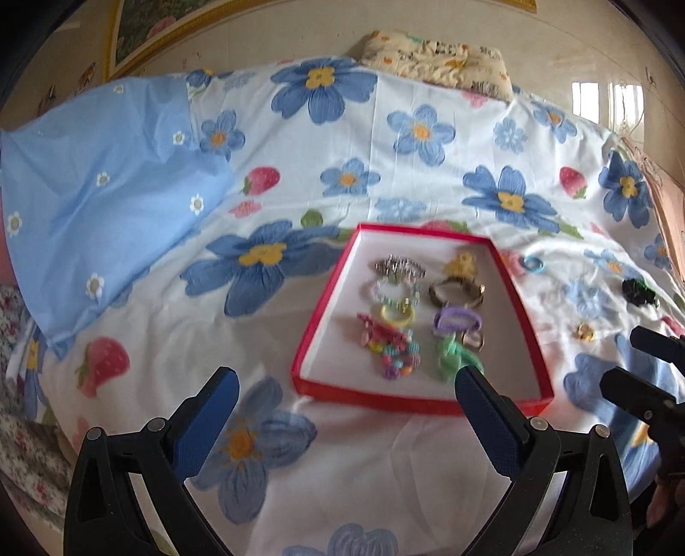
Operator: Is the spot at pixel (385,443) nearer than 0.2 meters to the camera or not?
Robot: Yes
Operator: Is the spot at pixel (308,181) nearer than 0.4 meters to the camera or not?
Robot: No
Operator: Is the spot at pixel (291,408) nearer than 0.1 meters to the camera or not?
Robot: No
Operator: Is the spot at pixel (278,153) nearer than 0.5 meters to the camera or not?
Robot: No
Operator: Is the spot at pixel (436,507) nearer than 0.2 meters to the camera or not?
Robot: Yes
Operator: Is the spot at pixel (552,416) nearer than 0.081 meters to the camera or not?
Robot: No
